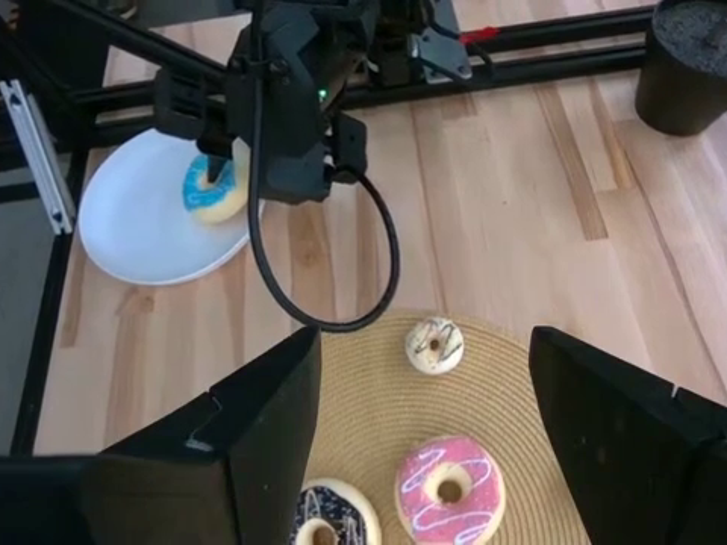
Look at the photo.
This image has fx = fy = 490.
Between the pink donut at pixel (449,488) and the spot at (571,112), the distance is 0.398 metres.
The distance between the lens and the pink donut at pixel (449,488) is 0.367 metres.
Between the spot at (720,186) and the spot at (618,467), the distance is 0.502 metres.
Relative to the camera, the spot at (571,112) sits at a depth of 0.515 metres.
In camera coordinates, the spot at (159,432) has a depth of 0.064 metres.
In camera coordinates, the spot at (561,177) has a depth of 0.484 metres.
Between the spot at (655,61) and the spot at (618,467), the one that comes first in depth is the spot at (618,467).
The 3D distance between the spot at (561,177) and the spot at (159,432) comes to 0.490 metres.
